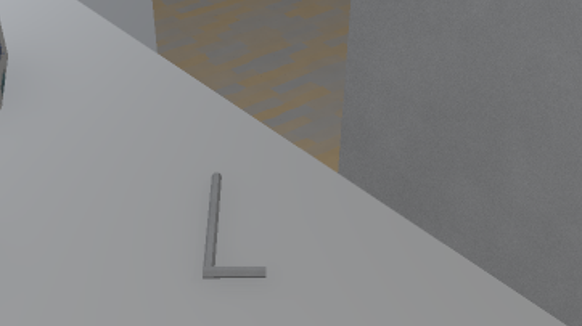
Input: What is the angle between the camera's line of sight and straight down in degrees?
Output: About 55 degrees.
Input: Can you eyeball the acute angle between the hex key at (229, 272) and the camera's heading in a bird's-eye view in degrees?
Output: About 3 degrees.
